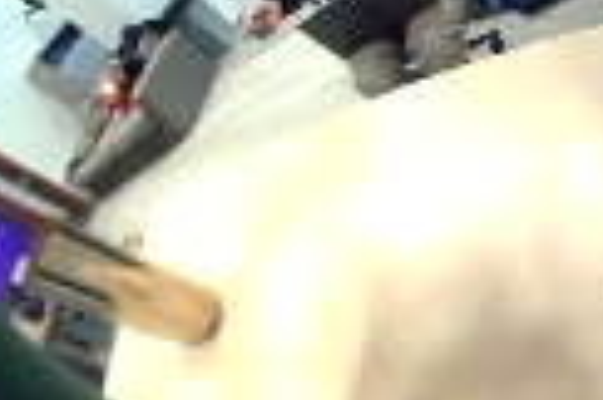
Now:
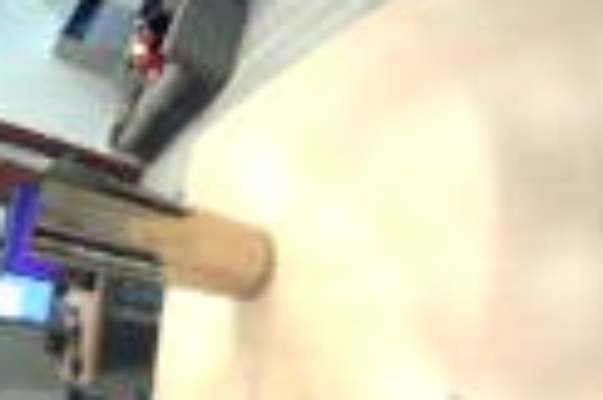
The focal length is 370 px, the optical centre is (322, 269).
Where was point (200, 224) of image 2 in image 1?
[163, 281]
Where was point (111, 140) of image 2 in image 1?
[68, 171]
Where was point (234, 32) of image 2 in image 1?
[202, 86]
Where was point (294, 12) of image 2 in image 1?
[259, 77]
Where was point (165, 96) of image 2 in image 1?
[128, 138]
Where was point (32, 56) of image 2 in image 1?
[5, 74]
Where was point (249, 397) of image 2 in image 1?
out of view
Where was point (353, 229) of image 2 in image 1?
[287, 297]
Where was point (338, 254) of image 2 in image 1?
[274, 316]
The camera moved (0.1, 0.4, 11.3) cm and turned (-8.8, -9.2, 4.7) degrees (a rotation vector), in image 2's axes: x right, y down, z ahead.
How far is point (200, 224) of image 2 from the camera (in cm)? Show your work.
Match in image 1: (163, 281)
Lens distortion: too large to triangulate
Estimated depth ≈ 40.7 cm
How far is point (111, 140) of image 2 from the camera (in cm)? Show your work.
Match in image 1: (68, 171)
Lens distortion: too large to triangulate
Estimated depth ≈ 341.3 cm
